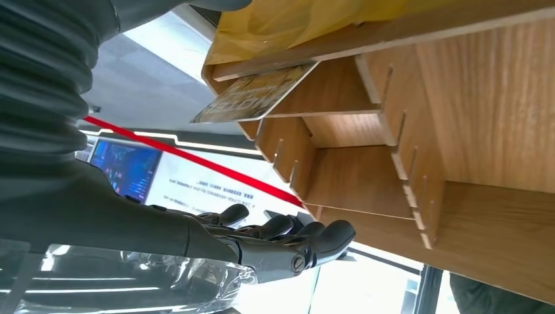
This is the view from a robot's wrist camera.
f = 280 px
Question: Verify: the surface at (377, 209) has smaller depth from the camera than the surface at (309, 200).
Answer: Yes.

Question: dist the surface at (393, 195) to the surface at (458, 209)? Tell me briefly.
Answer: Roughly 0.044 metres.

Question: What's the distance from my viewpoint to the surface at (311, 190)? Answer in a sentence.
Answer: It's roughly 0.230 metres from the lens.

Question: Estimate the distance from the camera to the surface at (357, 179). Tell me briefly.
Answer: Roughly 0.205 metres.

